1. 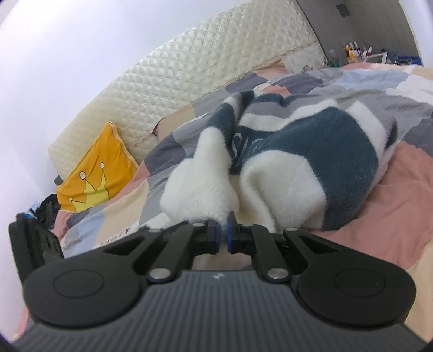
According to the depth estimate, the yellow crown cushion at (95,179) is 90.5 centimetres from the camera.
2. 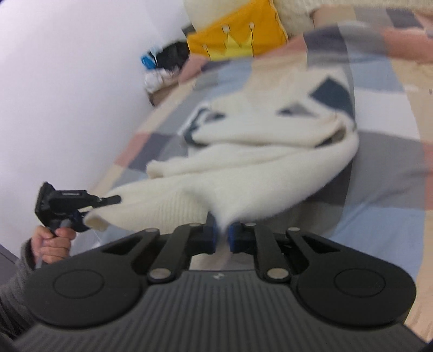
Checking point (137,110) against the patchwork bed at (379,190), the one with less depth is the patchwork bed at (379,190).
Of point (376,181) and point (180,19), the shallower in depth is point (376,181).
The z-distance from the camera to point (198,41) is 110.0 centimetres.
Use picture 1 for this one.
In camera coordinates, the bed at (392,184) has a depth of 19.3 centimetres.
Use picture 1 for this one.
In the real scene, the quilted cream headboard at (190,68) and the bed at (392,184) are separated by 96.5 centimetres, point to point.
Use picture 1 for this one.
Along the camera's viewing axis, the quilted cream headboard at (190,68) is 90.5 centimetres out.
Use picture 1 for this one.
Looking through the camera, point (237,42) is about 86.8 centimetres away.
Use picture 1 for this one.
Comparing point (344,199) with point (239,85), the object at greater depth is point (239,85).
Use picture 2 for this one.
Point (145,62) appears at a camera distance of 143.8 centimetres.
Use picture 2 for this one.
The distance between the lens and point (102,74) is 120.2 centimetres.
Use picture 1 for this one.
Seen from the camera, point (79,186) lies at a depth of 92.5 centimetres.
